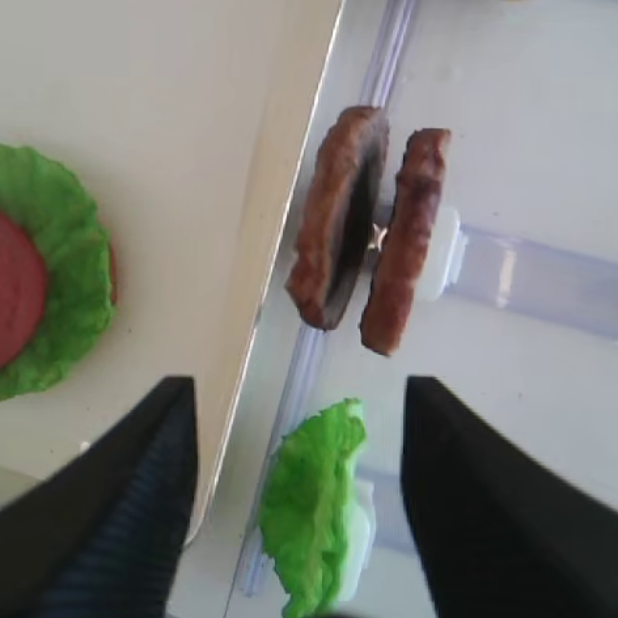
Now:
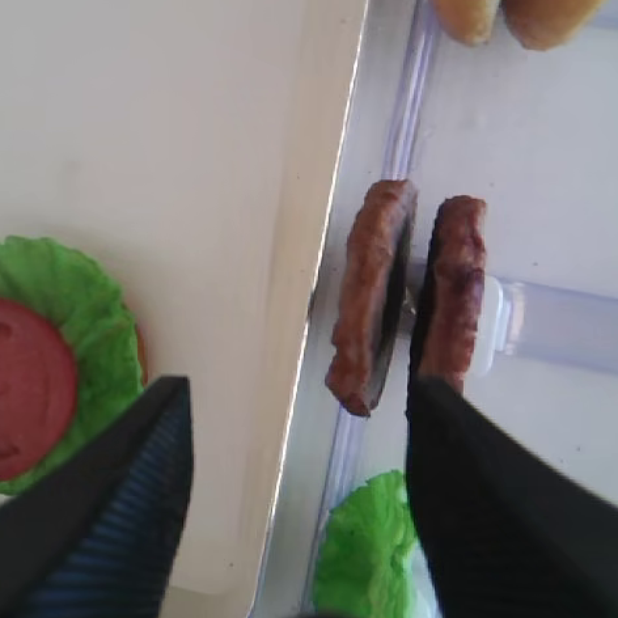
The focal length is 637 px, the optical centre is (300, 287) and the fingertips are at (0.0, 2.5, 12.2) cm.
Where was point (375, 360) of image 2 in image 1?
[335, 273]
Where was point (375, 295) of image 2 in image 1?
[339, 201]
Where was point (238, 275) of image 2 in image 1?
[214, 202]
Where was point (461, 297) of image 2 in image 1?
[417, 205]
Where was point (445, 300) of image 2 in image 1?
[403, 206]
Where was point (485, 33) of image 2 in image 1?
out of view
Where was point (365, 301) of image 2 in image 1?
[329, 206]
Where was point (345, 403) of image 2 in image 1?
[302, 310]
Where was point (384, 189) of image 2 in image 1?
[357, 111]
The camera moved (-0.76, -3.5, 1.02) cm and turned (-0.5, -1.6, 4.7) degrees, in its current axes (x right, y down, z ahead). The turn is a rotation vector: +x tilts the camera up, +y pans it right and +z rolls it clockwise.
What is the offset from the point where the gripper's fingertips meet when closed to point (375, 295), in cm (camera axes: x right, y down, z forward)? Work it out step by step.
Match in image 1: (339, 201)
Lens distortion: small
With the camera's turn undone = (339, 201) rotated by (0.5, 1.6, -4.7) degrees = (349, 192)
Disparity in y = 192 − 295 = -103 px
Pixels from centre = 192 − 287 = -95 px
Depth = (focal length × move down − pixels from centre × move ahead) / disparity = (637 × (-3.5) − (-95) × 1.02) / (-103) = (-2229.5 − (-96.9)) / (-103) = -2132.6 / (-103) = 20.7 cm
Right of the camera = (x − centre x) × depth / focal length = (375 − 300) × 20.7 / 637 = 2.4 cm
Down from the camera = (y − centre y) × depth / focal length = (295 − 287) × 20.7 / 637 = 0.3 cm
From the fingertips = (right, down, depth) − fingertips = (2.4, 0.3, 20.7) − (0.0, 2.5, 12.2) = (2.4, -2.2, 8.5) cm
Between the fingers? no
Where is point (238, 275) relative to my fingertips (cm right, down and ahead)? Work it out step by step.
Match in image 1: (214, 202)
Lens distortion: small
With the camera's turn undone = (214, 202) rotated by (0.5, 1.6, -4.7) degrees = (225, 203)
Disparity in y = 203 − 275 = -72 px
Pixels from centre = 203 − 287 = -84 px
Depth = (focal length × move down − pixels from centre × move ahead) / disparity = (637 × (-3.5) − (-84) × 1.02) / (-72) = (-2229.5 − (-85.68)) / (-72) = -2143.82 / (-72) = 29.8 cm
Right of the camera = (x − centre x) × depth / focal length = (238 − 300) × 29.8 / 637 = -2.9 cm
Down from the camera = (y − centre y) × depth / focal length = (275 − 287) × 29.8 / 637 = -0.6 cm
From the fingertips = (right, down, depth) − fingertips = (-2.9, -0.6, 29.8) − (0.0, 2.5, 12.2) = (-2.9, -3.1, 17.6) cm
Between the fingers? no
